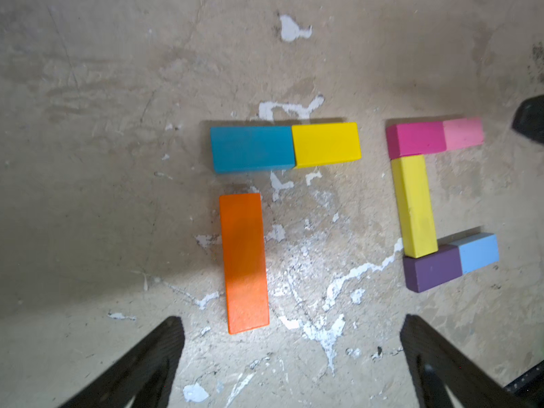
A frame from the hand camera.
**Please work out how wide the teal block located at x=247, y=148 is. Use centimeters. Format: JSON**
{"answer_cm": 3.0}

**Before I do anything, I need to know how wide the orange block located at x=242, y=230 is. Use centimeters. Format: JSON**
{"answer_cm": 2.8}

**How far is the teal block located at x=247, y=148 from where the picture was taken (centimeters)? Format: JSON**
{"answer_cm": 16.4}

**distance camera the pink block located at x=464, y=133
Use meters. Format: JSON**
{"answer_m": 0.242}

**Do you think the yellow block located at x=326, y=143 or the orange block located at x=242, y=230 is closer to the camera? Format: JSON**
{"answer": "orange block"}

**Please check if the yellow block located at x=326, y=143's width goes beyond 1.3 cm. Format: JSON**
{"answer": true}

